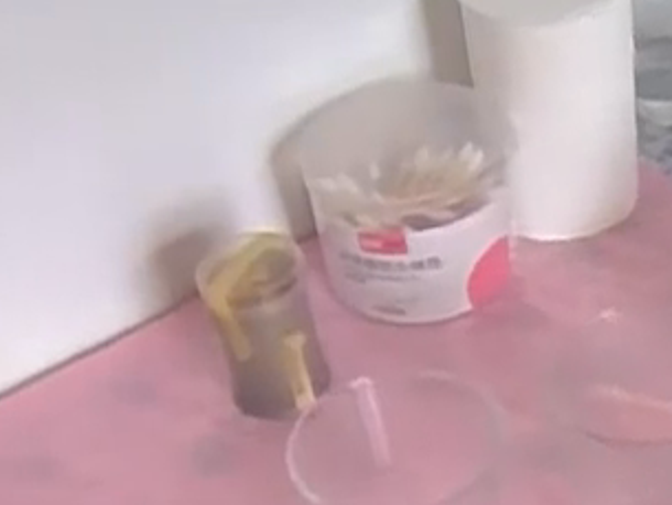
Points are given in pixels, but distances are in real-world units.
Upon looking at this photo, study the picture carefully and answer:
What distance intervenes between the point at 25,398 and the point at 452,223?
214 mm

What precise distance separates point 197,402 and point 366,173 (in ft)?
0.462

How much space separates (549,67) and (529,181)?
0.227 ft

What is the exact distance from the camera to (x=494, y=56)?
0.609 m

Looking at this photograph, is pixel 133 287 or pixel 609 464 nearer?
pixel 609 464

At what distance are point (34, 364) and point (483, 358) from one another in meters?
0.215

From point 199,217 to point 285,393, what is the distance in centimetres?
10.7

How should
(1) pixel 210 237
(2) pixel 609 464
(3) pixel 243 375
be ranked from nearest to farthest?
(2) pixel 609 464
(3) pixel 243 375
(1) pixel 210 237

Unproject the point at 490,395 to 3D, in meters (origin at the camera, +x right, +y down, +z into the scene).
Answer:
(0.067, 0.062, 0.596)

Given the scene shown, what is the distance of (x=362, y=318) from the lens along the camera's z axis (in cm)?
65.2

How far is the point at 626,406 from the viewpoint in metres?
0.569

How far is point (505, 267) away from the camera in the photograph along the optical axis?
663 mm

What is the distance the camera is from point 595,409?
574 mm

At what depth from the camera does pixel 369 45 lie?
679mm

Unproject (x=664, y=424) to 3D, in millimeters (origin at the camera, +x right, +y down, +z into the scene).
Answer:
(136, 71, 562)

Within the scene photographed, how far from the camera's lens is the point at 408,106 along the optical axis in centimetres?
69.4

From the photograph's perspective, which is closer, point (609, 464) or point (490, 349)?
point (609, 464)

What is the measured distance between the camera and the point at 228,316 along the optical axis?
1.916 feet

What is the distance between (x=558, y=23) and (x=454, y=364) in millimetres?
161

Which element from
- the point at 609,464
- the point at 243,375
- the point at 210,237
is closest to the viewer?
the point at 609,464

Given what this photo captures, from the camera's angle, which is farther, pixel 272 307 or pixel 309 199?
pixel 309 199

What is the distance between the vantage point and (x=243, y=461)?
1.963ft

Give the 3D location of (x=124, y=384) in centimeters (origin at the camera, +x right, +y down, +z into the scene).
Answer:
(-9.8, 6.2, 65.4)
